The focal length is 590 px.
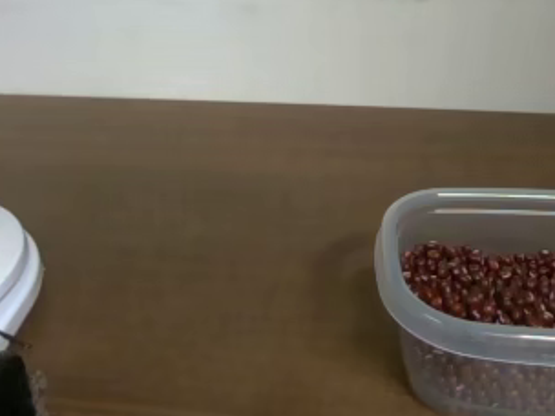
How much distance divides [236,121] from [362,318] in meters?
0.294

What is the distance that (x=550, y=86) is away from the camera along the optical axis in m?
0.586

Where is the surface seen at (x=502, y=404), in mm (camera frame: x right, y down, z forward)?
(107, 92, 278)

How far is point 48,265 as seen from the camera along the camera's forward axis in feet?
1.323

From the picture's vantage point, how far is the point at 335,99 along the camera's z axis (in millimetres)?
618

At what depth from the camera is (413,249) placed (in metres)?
0.328

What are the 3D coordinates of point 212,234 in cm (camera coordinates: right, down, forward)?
(-4.5, 1.8, 42.8)

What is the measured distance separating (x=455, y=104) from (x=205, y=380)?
1.363ft

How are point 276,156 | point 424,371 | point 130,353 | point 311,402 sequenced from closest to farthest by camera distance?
point 424,371
point 311,402
point 130,353
point 276,156

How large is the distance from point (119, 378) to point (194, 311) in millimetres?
59

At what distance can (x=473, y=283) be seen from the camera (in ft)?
1.020

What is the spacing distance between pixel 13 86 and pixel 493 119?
508 mm

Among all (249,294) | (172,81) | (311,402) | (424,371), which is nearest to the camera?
(424,371)

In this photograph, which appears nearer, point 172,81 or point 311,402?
point 311,402

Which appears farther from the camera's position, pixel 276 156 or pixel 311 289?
pixel 276 156

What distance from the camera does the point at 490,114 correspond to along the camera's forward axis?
598 mm

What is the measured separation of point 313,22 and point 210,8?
4.01 inches

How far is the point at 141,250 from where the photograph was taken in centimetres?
41.5

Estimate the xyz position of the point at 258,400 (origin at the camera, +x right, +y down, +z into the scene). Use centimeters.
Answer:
(-0.9, 9.7, 30.7)

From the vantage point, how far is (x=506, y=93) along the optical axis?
23.40 inches

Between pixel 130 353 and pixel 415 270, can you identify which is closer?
pixel 415 270

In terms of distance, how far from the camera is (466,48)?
57.4 cm

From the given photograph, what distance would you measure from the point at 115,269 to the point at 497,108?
420mm
